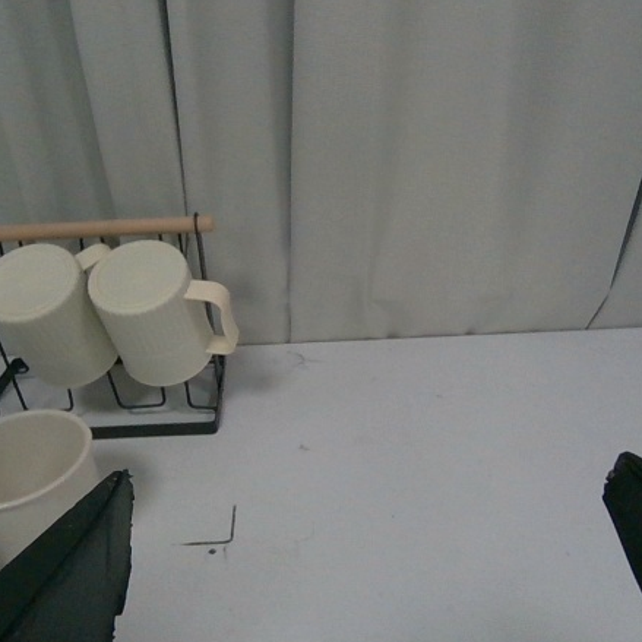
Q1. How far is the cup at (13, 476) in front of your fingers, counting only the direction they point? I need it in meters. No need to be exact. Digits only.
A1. 0.23

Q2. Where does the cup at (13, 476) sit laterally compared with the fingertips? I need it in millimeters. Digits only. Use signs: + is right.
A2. -211

